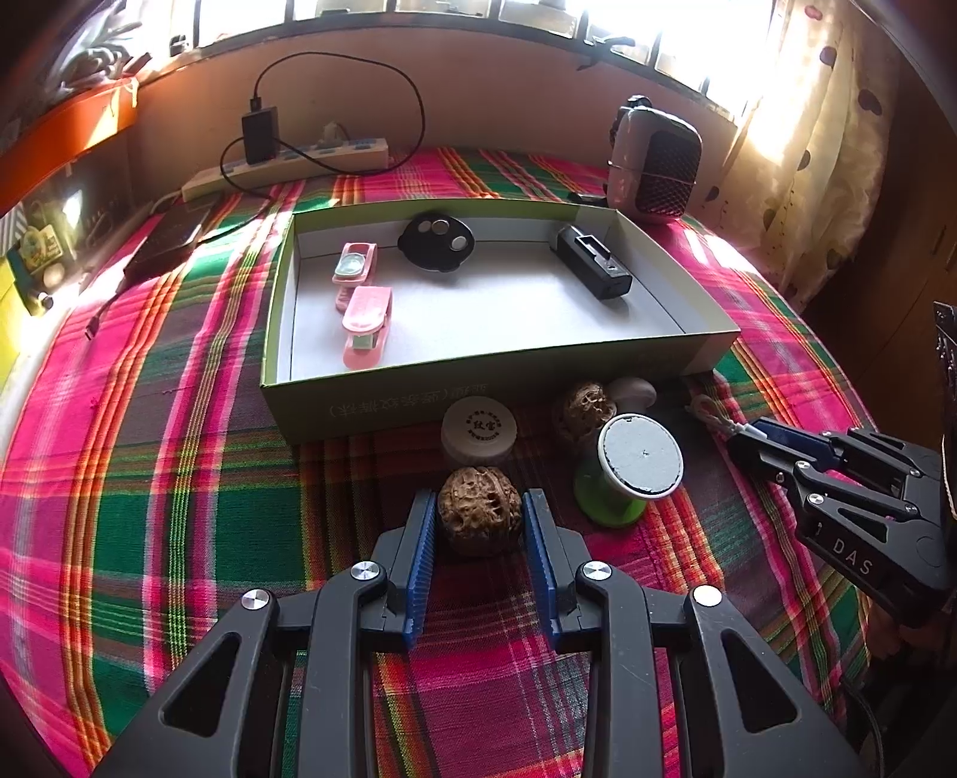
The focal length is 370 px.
1. A time-of-flight sensor at the camera times light round trips. Which gives the longer round trip: the power strip @ (x=347, y=155) or the walnut @ (x=479, y=506)?
the power strip
2. Raising the minimum range of a depth filter until one of the power strip @ (x=347, y=155) or the walnut @ (x=479, y=506) is dropped, which goes first?
the walnut
